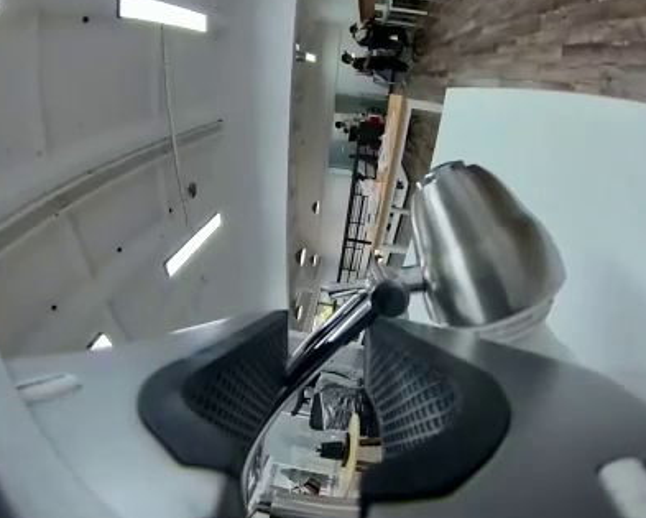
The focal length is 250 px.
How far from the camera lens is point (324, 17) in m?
3.462

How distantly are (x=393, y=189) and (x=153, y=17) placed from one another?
2458 mm

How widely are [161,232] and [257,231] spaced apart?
1.968m

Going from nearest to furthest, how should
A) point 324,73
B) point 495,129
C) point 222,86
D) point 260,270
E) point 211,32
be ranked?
point 495,129 → point 211,32 → point 222,86 → point 324,73 → point 260,270

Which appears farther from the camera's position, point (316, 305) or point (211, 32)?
point (316, 305)

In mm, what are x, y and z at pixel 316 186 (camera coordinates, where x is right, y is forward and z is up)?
(-145, 5125, 1534)

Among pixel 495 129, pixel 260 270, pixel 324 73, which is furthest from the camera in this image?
pixel 260 270

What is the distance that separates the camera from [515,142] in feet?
0.893

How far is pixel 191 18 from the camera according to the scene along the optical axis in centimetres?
152.9

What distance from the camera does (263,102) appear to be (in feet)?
10.856

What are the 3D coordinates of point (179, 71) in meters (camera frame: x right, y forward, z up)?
(-1.902, 2.319, 2.286)

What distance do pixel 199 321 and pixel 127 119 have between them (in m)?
4.264

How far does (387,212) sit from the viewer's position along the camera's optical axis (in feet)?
5.817

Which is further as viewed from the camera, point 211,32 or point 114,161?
point 211,32

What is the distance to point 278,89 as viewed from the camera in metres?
3.152

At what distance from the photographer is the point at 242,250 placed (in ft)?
17.577

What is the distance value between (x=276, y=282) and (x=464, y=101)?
221.82 inches

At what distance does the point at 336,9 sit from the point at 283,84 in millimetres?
2459

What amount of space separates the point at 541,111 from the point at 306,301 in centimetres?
595.6

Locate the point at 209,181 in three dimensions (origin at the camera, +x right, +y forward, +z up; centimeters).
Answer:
(-202.5, 400.3, 128.9)

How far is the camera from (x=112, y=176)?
6.629ft

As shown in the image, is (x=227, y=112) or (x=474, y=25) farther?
(x=227, y=112)

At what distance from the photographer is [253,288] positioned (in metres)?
6.073
